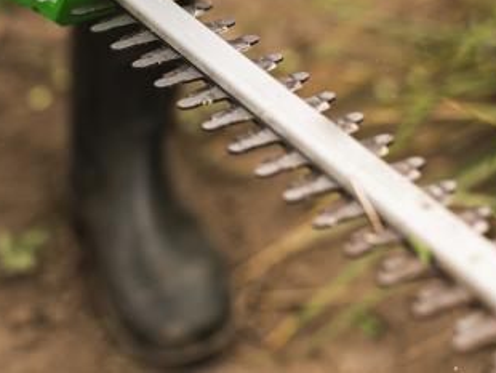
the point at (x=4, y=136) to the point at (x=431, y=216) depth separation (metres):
0.63
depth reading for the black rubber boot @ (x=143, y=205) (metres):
1.35
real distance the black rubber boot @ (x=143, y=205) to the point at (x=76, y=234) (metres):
0.09
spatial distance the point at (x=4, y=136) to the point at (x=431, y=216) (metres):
0.68
